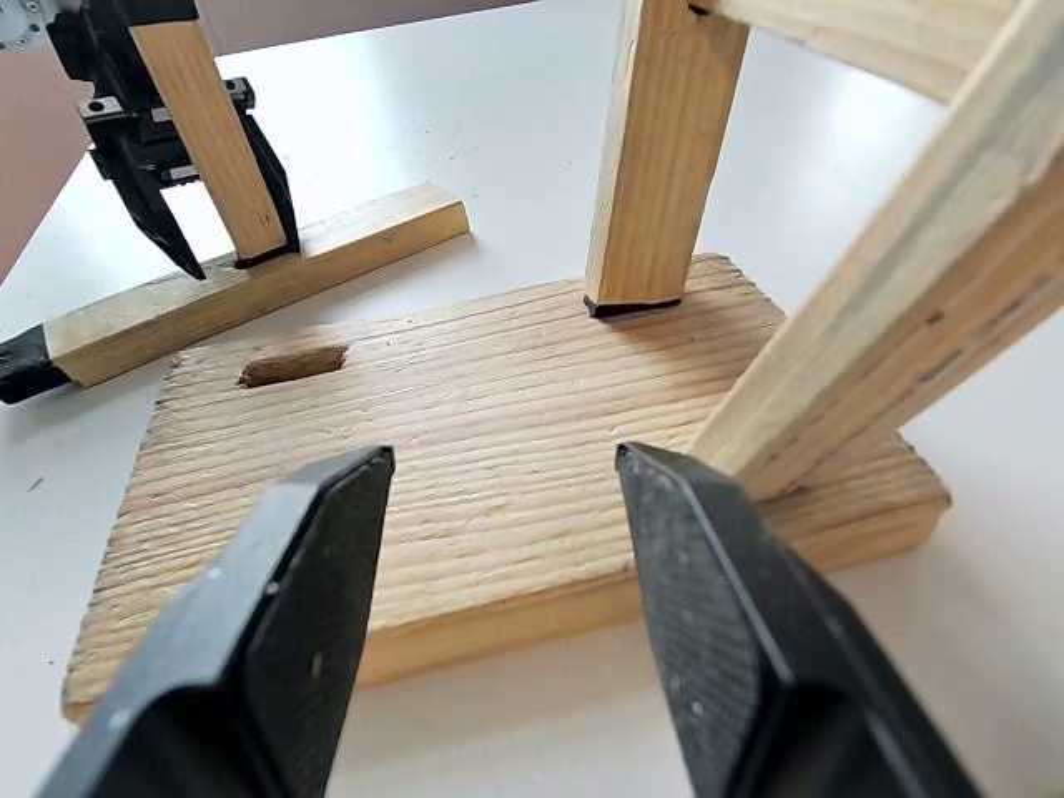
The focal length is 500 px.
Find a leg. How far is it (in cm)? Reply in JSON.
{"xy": [677, 54], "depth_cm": 14.0}
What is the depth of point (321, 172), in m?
0.355
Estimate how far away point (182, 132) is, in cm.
22.4
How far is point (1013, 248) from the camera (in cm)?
6.4
